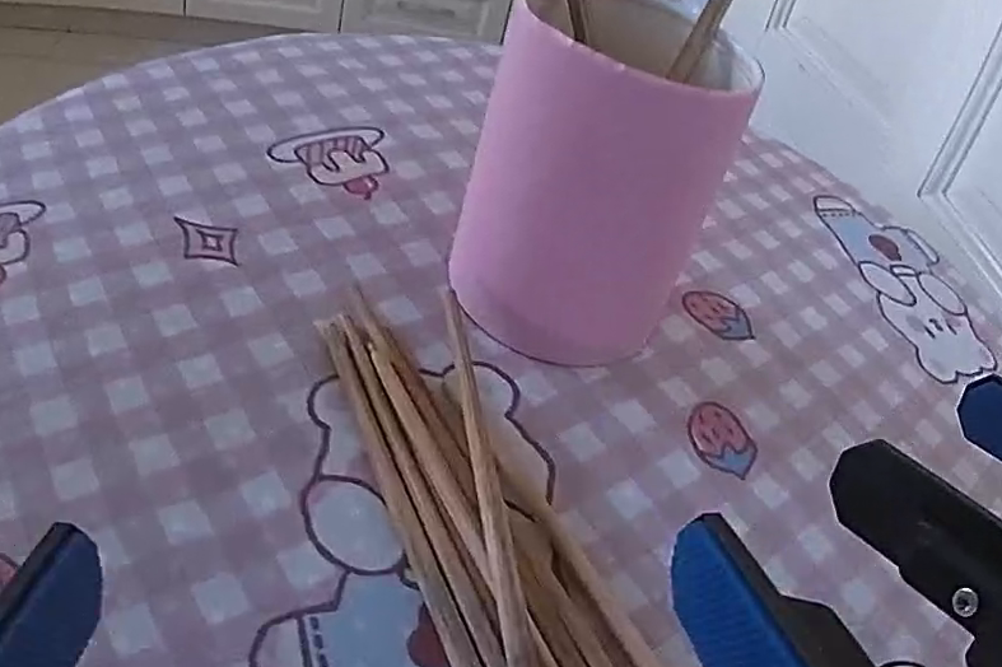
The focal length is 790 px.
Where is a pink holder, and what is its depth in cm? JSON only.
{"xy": [592, 191], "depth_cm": 21.4}
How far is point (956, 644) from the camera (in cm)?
19.2
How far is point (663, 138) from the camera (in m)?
0.199
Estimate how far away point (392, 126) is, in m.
0.357
